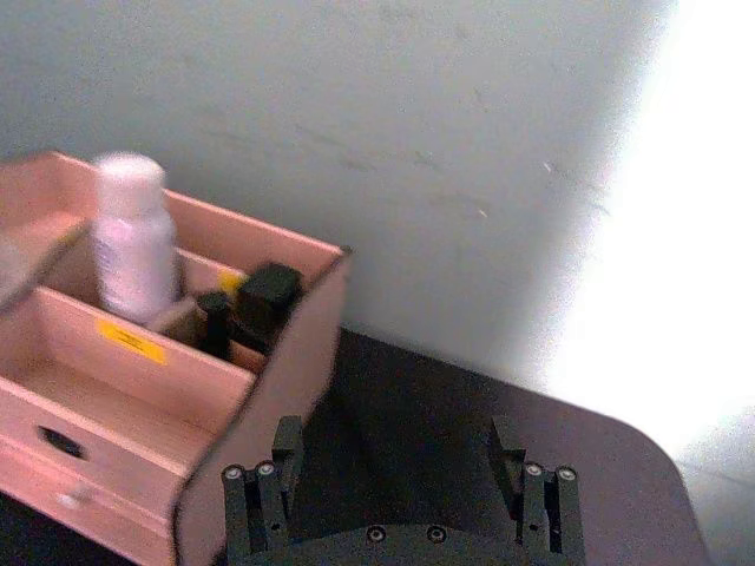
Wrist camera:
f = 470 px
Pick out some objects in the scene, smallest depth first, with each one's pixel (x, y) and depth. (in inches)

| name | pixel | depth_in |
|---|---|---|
| white bottle | [133, 231] | 10.4 |
| pink desk organizer | [116, 430] | 11.1 |

